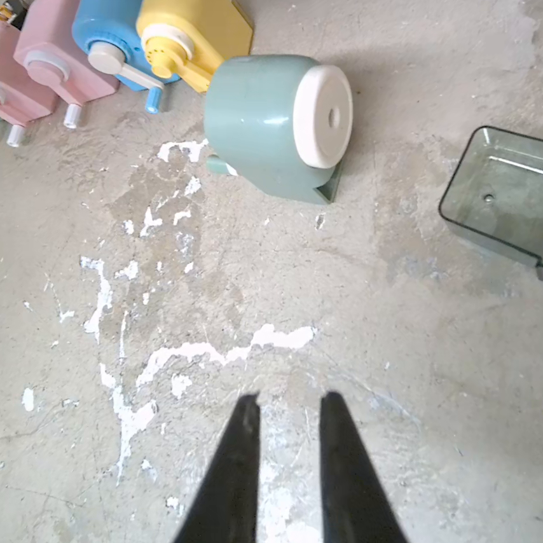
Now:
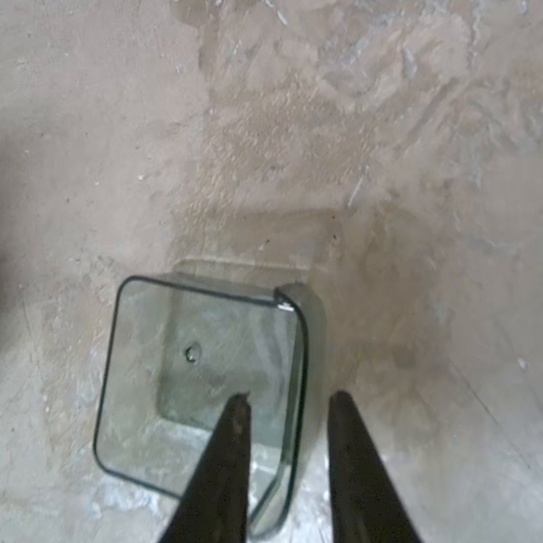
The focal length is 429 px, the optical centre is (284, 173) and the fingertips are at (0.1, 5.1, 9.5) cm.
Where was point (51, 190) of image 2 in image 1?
[407, 94]
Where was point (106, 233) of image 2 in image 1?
[441, 123]
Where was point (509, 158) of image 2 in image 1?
out of view
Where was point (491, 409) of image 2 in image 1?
out of view
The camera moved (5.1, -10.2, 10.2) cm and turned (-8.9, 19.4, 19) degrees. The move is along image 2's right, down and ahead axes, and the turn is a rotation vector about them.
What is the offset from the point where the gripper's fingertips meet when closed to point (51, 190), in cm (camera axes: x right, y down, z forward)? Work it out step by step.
In image 1: (407, 94)
Lens distortion: small
Corrected for the turn = (407, 94) rotated by (8.9, -19.4, -19) degrees = (219, 13)
Disparity in y = 13 - 190 = -177 px
Pixels from centre = 13 - 173 = -160 px
Depth = (focal length * move down - pixels from centre * move ahead) / disparity = (429 * (-10.2) - (-160) * 10.2) / (-177) = (-4375.8 - (-1632)) / (-177) = -2743.8 / (-177) = 15.5 cm
Right of the camera = (x - centre x) * depth / focal length = (51 - 284) * 15.5 / 429 = -8.4 cm
Down from the camera = (y - centre y) * depth / focal length = (190 - 173) * 15.5 / 429 = 0.6 cm
Offset = (right, down, depth) - fingertips = (-8.4, 0.6, 15.5) - (0.1, 5.1, 9.5) = (-8.5, -4.5, 6.0) cm
Between the fingers? no
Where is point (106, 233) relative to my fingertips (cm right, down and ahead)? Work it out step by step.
In image 1: (441, 123)
Lens distortion: small
Corrected for the turn = (441, 123) rotated by (8.9, -19.4, -19) degrees = (259, 34)
Disparity in y = 34 - 233 = -199 px
Pixels from centre = 34 - 173 = -139 px
Depth = (focal length * move down - pixels from centre * move ahead) / disparity = (429 * (-10.2) - (-139) * 10.2) / (-199) = (-4375.8 - (-1417.8)) / (-199) = -2958 / (-199) = 14.9 cm
Right of the camera = (x - centre x) * depth / focal length = (106 - 284) * 14.9 / 429 = -6.2 cm
Down from the camera = (y - centre y) * depth / focal length = (233 - 173) * 14.9 / 429 = 2.1 cm
Offset = (right, down, depth) - fingertips = (-6.2, 2.1, 14.9) - (0.1, 5.1, 9.5) = (-6.3, -3.0, 5.4) cm
Between the fingers? no
